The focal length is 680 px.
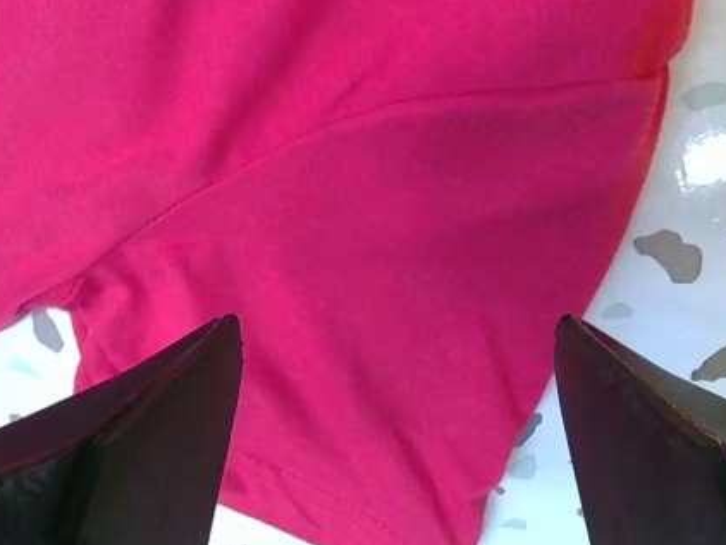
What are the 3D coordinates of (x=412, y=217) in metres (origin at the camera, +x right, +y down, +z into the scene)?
(0.014, -0.016, 0.194)

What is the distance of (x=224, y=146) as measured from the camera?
203 mm

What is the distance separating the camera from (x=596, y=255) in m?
0.18

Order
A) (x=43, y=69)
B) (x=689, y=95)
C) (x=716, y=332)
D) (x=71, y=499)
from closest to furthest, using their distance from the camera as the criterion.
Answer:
1. (x=71, y=499)
2. (x=689, y=95)
3. (x=716, y=332)
4. (x=43, y=69)

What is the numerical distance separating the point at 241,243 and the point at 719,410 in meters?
0.15

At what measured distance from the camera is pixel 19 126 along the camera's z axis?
8.76 inches

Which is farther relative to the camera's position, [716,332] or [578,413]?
[716,332]

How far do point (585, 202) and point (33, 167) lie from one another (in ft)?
0.57

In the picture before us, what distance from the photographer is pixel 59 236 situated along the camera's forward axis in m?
0.23

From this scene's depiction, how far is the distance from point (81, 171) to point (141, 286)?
42 millimetres

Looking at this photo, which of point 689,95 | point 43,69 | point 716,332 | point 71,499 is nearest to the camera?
point 71,499

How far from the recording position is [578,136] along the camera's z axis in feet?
0.56

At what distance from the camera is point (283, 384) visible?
9.11 inches

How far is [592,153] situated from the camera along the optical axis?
6.76 inches

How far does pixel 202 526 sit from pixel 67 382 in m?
0.16

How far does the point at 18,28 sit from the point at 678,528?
220 mm

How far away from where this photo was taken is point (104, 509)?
85 millimetres

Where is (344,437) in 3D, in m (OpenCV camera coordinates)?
(-0.006, 0.056, 0.232)

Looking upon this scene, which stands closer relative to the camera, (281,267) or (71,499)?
(71,499)

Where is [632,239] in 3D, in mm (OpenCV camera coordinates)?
(73, -9, 180)

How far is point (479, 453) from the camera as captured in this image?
0.716 feet

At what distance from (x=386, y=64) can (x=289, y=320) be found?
0.09m

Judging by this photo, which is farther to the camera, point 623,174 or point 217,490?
point 623,174
